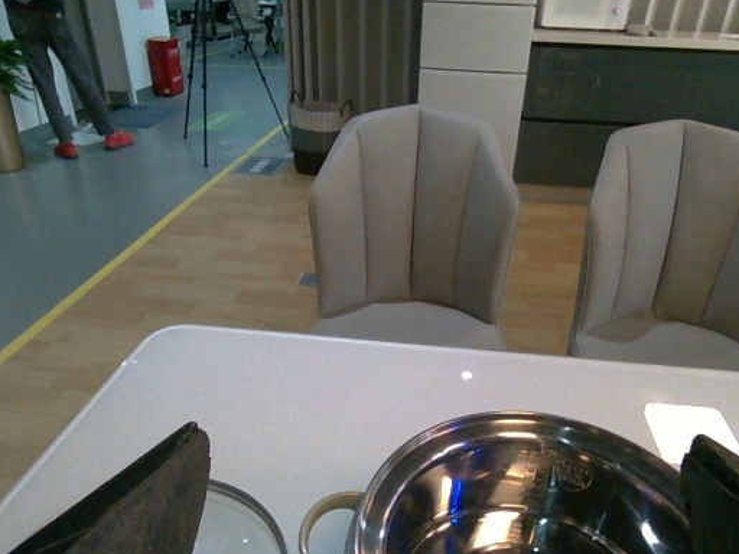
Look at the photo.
1. How far must the fingertips go to be at the pot located at column 514, row 535? No need to be exact. Don't use digits.
thirty-nine centimetres
